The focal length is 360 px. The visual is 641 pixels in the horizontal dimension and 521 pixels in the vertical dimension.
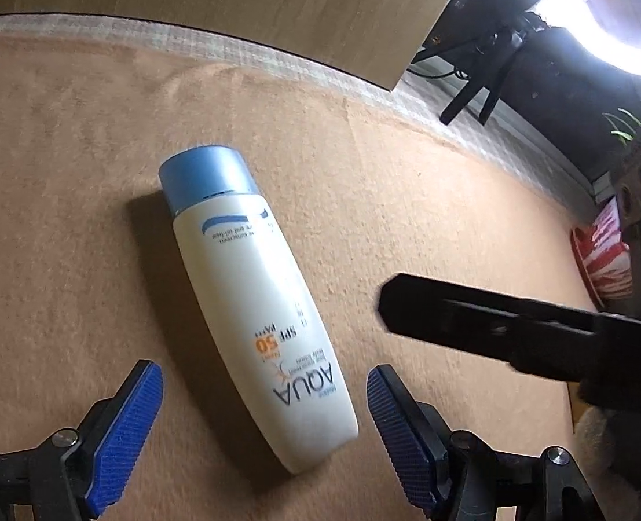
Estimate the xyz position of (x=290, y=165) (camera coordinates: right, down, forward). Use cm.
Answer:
(-1.7, -5.8, 21.3)

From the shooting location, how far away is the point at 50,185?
0.428 feet

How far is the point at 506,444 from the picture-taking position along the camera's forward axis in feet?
0.676

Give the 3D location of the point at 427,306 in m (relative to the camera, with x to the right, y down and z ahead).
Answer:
(0.031, 0.013, 0.099)

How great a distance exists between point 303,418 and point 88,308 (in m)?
0.096

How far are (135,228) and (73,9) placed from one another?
0.764 ft

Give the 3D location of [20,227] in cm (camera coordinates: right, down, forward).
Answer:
(-13.0, -1.6, 11.5)

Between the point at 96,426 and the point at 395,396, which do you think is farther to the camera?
the point at 395,396

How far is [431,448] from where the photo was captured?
0.075 metres

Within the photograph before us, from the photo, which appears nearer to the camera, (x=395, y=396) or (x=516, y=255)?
(x=395, y=396)

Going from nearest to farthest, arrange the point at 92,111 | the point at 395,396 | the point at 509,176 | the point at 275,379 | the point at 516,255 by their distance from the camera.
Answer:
the point at 395,396 < the point at 275,379 < the point at 92,111 < the point at 516,255 < the point at 509,176

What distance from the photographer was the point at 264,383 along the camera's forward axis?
0.402 ft

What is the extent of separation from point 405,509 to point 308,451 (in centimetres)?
8.0

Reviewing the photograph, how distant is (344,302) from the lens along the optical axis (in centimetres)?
18.6

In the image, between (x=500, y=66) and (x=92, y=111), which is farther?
(x=500, y=66)

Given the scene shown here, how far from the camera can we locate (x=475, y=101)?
20.34 inches

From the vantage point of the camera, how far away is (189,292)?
0.478 feet

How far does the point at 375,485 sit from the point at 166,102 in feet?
0.797

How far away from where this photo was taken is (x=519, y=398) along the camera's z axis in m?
0.233

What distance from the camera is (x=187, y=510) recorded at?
0.104m

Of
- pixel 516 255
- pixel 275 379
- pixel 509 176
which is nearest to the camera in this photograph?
pixel 275 379

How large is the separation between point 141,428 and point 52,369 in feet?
0.168

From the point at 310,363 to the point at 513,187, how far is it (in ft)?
1.317
